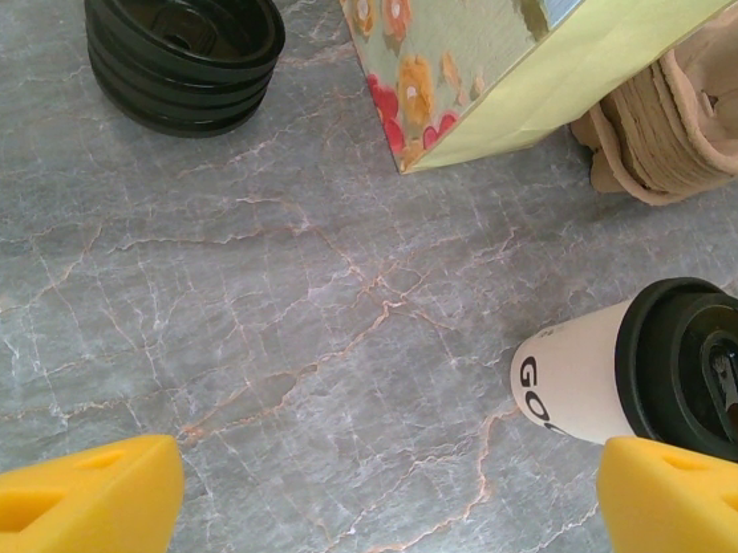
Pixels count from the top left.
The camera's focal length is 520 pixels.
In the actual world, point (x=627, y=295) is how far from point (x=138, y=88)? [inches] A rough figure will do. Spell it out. Thirteen inches
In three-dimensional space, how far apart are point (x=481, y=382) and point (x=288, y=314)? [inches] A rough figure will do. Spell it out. Five inches
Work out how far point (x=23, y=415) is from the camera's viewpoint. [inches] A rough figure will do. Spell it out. Nine inches
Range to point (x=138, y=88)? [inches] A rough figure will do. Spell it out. Nine inches
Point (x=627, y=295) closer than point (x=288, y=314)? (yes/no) No
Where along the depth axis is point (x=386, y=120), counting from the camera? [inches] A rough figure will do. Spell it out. Thirteen inches
